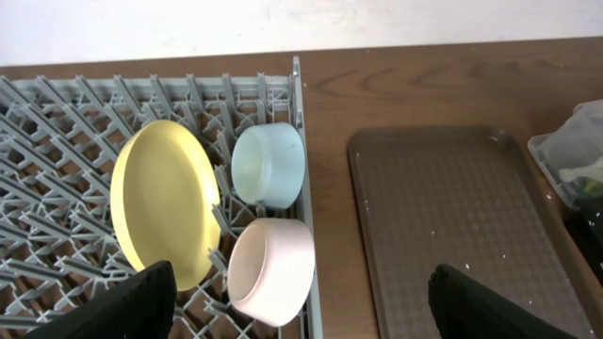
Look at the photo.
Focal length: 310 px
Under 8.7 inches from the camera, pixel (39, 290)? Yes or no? no
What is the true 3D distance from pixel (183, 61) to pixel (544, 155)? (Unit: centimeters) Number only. 68.2
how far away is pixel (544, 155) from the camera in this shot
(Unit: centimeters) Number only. 52.7
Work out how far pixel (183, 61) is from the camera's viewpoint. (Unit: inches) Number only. 23.4
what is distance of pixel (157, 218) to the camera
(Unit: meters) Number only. 0.327
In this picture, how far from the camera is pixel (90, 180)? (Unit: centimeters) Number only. 43.8
